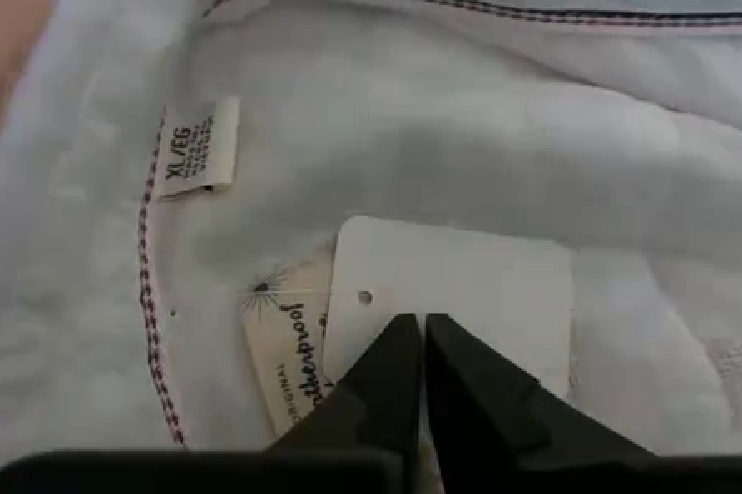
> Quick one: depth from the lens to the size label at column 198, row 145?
The camera is 11.2 cm from the size label at column 198, row 145.
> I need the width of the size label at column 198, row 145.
My estimate is 1.7 cm.
